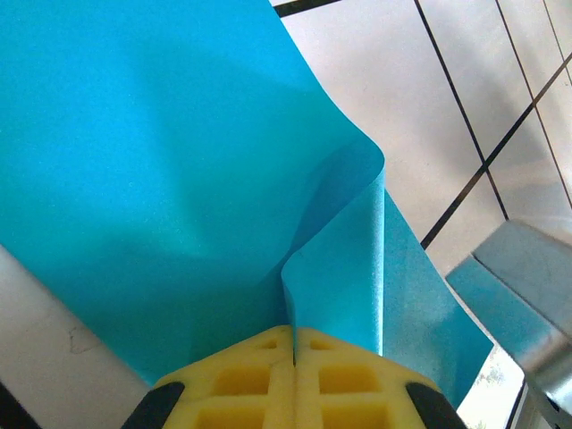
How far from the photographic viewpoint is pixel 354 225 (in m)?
0.110

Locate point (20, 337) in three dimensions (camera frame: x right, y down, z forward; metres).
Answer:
(-0.049, 0.023, 0.065)

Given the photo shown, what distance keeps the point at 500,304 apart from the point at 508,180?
0.157 meters

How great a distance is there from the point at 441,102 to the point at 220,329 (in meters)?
0.146

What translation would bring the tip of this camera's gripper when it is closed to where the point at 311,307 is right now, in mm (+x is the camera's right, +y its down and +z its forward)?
(6, -9, 5)

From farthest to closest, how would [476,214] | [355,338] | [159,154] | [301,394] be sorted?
[476,214], [355,338], [159,154], [301,394]

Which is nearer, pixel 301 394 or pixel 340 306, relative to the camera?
pixel 301 394

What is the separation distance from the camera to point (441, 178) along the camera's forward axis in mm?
157

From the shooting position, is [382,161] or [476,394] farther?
[476,394]

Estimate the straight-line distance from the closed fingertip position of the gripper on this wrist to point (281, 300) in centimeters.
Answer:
1.2

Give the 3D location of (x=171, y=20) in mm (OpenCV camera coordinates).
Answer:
(-29, -51, 91)

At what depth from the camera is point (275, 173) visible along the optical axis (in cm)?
10.4

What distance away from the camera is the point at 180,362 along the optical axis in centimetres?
8.1

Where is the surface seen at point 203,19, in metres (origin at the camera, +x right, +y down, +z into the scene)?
(-0.022, -0.054, 0.096)

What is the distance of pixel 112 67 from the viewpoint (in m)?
0.081

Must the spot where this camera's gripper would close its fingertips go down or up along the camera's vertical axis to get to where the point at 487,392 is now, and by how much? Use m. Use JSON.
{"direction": "down", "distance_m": 0.045}

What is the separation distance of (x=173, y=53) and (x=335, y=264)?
73 millimetres

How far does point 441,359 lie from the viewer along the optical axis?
0.434 feet

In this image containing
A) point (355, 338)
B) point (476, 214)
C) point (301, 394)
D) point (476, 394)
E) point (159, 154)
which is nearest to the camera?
point (301, 394)

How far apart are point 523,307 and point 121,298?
82mm

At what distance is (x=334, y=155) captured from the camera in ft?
0.391

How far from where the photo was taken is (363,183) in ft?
0.392

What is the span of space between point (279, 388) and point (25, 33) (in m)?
0.086

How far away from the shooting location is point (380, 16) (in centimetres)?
14.7

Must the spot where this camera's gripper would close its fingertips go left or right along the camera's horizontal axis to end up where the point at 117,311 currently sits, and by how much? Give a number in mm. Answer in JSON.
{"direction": "left", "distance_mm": 37}
